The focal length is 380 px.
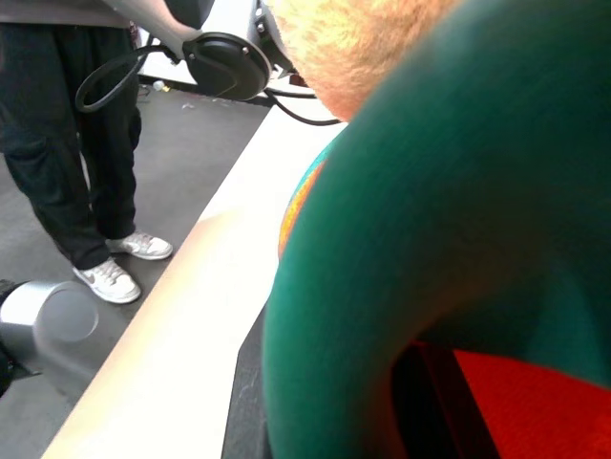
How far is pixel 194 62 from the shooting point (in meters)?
0.270

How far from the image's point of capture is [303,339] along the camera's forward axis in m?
0.054

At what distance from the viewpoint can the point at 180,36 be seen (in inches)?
10.47

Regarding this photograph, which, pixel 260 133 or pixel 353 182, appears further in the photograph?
pixel 260 133

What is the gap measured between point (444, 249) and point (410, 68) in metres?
0.027

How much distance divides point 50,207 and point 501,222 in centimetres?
107.7

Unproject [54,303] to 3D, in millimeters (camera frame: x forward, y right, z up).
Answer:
(341, -224, -68)

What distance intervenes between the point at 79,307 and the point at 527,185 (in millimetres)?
406

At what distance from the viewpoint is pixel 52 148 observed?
2.713 feet

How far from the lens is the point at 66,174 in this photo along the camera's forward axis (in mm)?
889

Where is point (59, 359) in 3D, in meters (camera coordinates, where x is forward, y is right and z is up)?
(0.336, -0.216, -0.117)

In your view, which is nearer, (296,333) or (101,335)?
(296,333)

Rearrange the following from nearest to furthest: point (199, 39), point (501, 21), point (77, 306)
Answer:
point (501, 21) → point (199, 39) → point (77, 306)

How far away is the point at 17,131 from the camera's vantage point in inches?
30.47

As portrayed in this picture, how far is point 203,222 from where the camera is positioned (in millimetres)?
342

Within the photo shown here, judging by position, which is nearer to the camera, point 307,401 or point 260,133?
point 307,401

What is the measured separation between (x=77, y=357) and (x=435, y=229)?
393mm

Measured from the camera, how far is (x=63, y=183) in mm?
892

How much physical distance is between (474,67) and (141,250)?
1401 millimetres

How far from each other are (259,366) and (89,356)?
36.8 centimetres

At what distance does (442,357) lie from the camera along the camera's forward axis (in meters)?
0.066

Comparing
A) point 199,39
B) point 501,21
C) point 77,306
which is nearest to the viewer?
point 501,21

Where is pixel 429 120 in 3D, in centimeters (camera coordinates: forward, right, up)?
(5.2, 1.8, 1.5)
